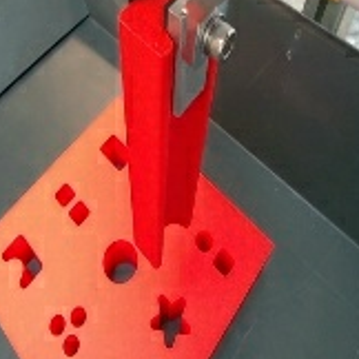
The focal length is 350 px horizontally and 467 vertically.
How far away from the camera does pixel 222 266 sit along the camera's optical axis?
0.38 metres

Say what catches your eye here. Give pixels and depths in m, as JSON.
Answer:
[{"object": "bar", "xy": [162, 129], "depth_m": 0.142}]

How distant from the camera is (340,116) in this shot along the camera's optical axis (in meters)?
0.38

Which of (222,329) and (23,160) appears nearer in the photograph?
(222,329)

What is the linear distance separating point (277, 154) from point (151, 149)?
0.32 m

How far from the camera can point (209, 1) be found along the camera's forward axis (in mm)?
109

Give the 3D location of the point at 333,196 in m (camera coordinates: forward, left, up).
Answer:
(0.424, -0.179, -0.014)

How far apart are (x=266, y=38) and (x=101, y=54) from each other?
10.32 inches

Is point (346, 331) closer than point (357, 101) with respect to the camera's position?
No

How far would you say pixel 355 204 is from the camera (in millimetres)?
411

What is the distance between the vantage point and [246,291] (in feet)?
1.15

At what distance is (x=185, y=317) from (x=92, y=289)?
0.303 feet

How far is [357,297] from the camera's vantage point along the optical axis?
1.334 feet

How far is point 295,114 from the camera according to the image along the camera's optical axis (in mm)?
411

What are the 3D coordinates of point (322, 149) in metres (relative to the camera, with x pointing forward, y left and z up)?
(0.409, -0.161, 0.026)

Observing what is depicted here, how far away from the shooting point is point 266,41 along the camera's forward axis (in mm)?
395

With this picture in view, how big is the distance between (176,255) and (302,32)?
0.22 metres
